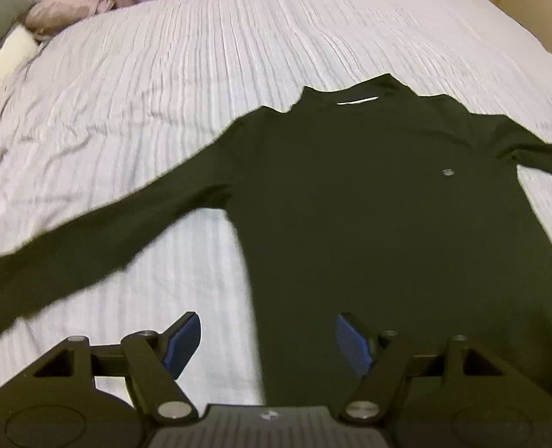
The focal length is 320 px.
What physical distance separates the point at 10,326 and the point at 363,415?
0.443 meters

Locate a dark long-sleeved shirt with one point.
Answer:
(382, 224)

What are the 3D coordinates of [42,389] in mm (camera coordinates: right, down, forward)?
(-57, 39, 55)

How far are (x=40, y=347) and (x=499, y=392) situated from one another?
437mm

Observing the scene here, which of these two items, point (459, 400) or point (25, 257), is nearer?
point (459, 400)

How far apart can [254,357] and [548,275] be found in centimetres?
42.7

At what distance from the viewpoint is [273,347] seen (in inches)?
12.43

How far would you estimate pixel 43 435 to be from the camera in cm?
4.1

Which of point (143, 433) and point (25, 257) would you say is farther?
point (25, 257)

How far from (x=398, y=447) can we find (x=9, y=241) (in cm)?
52.3

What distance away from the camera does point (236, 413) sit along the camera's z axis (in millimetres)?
59

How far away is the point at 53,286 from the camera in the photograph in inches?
13.38

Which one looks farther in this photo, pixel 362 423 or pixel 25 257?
pixel 25 257

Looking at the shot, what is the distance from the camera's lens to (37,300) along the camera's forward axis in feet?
1.063

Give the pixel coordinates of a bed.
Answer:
[232,74]

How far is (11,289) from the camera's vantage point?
1.025 feet

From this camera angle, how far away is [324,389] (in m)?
0.288

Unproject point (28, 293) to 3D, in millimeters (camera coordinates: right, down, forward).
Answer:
(-326, 84, 321)

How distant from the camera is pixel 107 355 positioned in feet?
0.270
